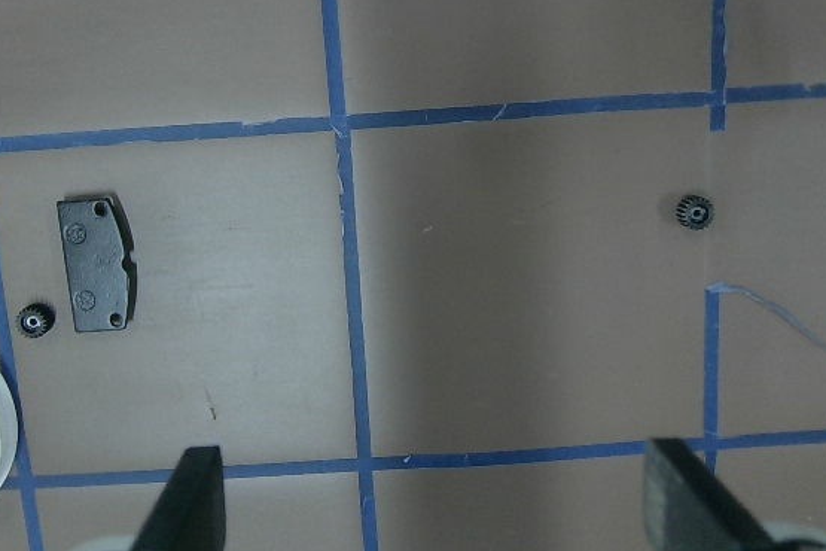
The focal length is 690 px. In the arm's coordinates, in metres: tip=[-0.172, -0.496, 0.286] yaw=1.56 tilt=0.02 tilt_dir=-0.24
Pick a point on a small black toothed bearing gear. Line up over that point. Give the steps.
Small black toothed bearing gear: pixel (695, 210)
Going straight down, the gripper lands at: (398, 237)
Gap right in the picture ≈ 0.194 m
Gap up in the picture ≈ 0.015 m
Picture right, in the arm's axes = (cos(yaw), sin(yaw)) = (cos(1.56), sin(1.56)) = (0.011, 1.000)
Picture up, in the arm's axes = (-sin(yaw), cos(yaw)) = (-1.000, 0.011)
Move = gap right × picture right + gap up × picture up = 0.194 × (0.011, 1.000) + 0.015 × (-1.000, 0.011) = (-0.013, 0.194) m
New position = tip + move = (-0.172, -0.496) + (-0.013, 0.194) = (-0.185, -0.302) m
Distance to move = √((-0.013)² + 0.194²) = 0.194 m
Lined up before the move (within 0.02 m)? 0.194 ≥ 0.02, so no
